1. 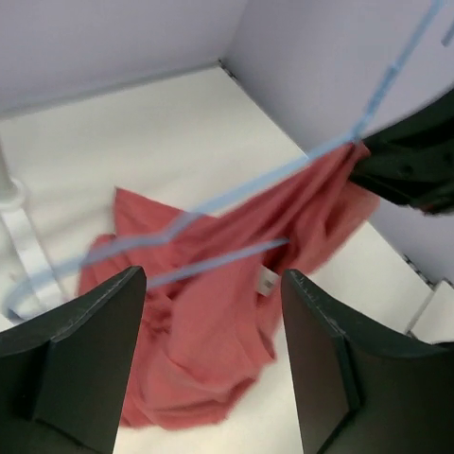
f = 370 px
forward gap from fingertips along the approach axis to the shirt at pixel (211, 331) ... 0.071 m.
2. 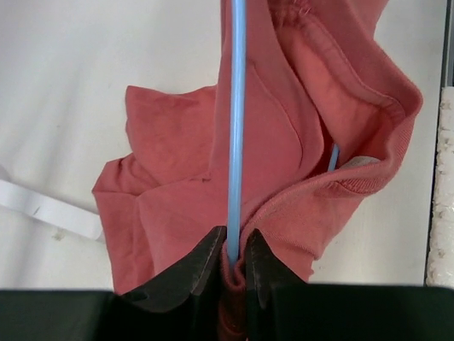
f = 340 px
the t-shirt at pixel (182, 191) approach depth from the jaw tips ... 0.149 m.
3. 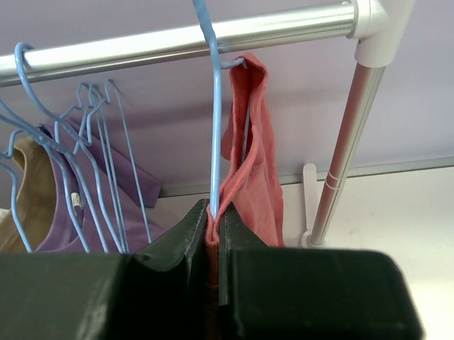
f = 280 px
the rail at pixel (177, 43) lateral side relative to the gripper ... Left.
